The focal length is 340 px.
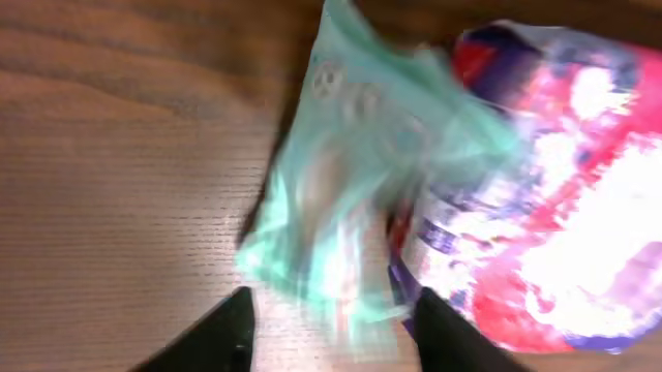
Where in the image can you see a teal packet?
[352, 208]

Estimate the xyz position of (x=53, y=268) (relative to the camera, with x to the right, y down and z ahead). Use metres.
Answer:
(-0.132, 0.038, 0.157)

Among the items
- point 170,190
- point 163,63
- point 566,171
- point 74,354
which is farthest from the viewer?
point 74,354

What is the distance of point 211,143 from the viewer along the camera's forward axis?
14.6 centimetres

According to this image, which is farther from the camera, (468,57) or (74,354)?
(74,354)

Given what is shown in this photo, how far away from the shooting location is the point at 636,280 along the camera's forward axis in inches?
5.11

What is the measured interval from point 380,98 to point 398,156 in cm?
1.8

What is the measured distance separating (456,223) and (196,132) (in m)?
0.111

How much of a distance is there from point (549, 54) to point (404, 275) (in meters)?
0.090

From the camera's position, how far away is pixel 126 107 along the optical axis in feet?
0.444

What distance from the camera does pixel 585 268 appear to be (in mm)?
125

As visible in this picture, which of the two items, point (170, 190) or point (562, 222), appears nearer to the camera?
point (562, 222)

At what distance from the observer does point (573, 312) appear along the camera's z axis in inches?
5.25

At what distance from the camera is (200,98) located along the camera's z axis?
13.8 cm

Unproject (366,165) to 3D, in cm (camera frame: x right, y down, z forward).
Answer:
(1.0, -0.7, 10.5)

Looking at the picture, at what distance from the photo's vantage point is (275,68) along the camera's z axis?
0.138 metres

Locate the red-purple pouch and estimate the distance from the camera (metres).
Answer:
[559, 208], 0.115 metres

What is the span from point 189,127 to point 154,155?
0.020 meters

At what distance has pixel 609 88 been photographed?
103mm
